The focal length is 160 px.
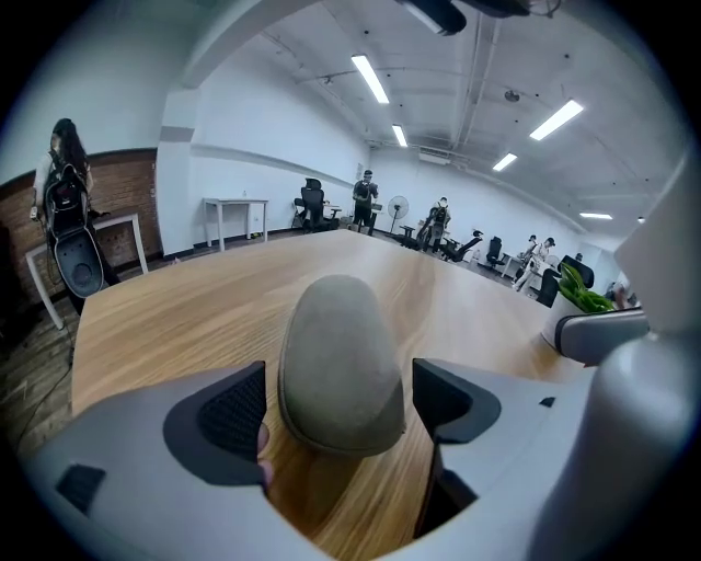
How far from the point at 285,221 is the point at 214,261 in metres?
3.501

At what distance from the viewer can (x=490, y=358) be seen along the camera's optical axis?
0.159 m

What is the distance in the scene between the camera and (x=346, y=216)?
5.491 m

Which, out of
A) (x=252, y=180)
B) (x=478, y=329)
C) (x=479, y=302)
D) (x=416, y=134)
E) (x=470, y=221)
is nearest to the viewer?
(x=478, y=329)

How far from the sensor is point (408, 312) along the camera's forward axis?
22.5cm

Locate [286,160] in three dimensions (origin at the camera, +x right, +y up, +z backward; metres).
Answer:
(-1.163, 2.240, -2.609)

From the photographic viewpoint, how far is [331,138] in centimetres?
325.3

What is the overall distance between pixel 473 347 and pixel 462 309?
0.101 metres

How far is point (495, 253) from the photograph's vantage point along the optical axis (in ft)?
13.729

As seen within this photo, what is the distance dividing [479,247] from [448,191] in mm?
2050

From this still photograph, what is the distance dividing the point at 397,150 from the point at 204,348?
21.880ft

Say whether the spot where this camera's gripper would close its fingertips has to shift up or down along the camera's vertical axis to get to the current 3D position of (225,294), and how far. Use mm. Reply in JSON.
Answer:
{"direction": "up", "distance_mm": 33}

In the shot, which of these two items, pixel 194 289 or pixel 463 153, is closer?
pixel 194 289

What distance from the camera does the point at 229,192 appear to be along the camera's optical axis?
2.028m

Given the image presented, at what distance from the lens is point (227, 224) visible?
7.307 feet

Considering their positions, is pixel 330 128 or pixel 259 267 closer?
pixel 259 267

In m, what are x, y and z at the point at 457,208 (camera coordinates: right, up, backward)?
(3.459, 2.225, -4.421)

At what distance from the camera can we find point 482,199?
3.964 meters

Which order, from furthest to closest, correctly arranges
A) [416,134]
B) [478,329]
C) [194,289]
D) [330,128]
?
1. [416,134]
2. [330,128]
3. [478,329]
4. [194,289]

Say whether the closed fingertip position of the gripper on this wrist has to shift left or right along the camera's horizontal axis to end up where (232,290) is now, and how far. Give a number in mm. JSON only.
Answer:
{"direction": "left", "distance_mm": 162}

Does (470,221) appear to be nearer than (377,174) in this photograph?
Yes

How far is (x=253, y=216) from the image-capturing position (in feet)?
8.516

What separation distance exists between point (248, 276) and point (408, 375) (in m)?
0.248

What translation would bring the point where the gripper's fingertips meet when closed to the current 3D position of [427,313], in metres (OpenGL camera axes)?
(0.112, 0.000, -0.121)

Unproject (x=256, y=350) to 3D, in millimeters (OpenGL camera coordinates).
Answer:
(-81, -64, -129)

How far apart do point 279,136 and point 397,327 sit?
3495mm

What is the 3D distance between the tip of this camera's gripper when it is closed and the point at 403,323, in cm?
11.1
